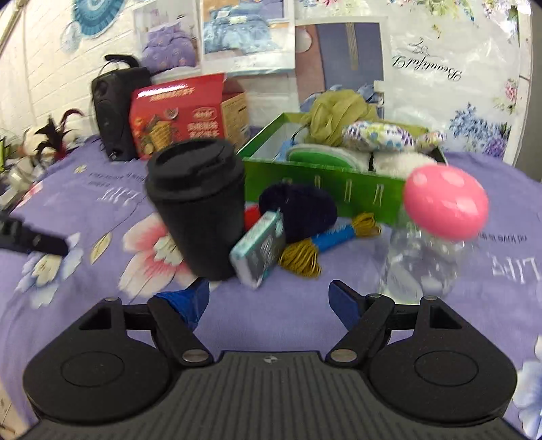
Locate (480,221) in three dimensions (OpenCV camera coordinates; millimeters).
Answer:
(130, 0, 118)

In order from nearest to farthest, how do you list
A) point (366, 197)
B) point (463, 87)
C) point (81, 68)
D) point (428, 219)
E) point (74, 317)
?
point (428, 219)
point (74, 317)
point (366, 197)
point (463, 87)
point (81, 68)

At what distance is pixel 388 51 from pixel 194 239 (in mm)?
428

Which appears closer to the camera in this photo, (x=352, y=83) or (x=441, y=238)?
(x=441, y=238)

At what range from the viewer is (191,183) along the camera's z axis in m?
0.170

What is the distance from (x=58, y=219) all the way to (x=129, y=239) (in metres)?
0.211

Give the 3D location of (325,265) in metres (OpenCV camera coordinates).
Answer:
(0.054, 0.045, 0.251)

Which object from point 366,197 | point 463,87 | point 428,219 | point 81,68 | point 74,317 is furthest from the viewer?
point 81,68

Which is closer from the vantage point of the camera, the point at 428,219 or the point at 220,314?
the point at 428,219

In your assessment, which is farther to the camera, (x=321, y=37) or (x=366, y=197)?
(x=321, y=37)

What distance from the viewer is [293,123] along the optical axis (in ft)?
1.514

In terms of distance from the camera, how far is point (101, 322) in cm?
7.1

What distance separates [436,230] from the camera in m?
0.132

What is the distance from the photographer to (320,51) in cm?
38.7

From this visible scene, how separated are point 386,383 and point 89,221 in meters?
0.429

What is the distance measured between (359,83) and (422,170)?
0.343m

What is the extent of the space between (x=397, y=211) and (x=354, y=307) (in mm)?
210

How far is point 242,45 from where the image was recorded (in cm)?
41.4

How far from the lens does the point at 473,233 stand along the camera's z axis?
0.122 metres

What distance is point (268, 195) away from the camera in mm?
264

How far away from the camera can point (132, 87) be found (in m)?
0.452

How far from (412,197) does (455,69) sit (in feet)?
1.336

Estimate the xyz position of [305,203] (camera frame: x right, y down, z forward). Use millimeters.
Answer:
(34, -18, 259)
